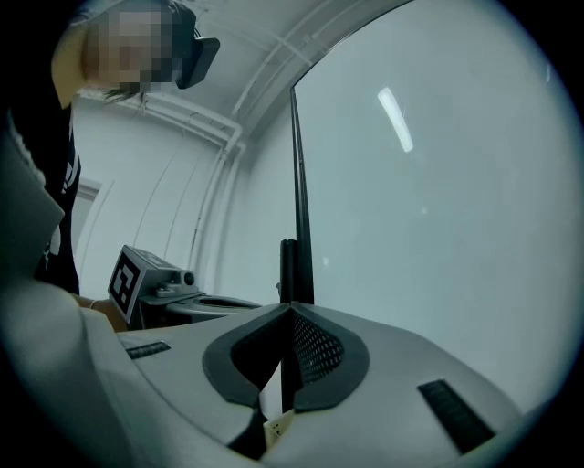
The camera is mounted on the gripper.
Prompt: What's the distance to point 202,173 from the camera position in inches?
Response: about 46.1 inches

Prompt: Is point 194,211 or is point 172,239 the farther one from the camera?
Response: point 194,211

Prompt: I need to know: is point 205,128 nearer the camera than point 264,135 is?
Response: yes

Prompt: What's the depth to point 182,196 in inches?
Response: about 39.7 inches

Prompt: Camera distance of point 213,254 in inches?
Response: about 40.8 inches

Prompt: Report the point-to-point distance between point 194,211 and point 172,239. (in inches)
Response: about 12.0 inches

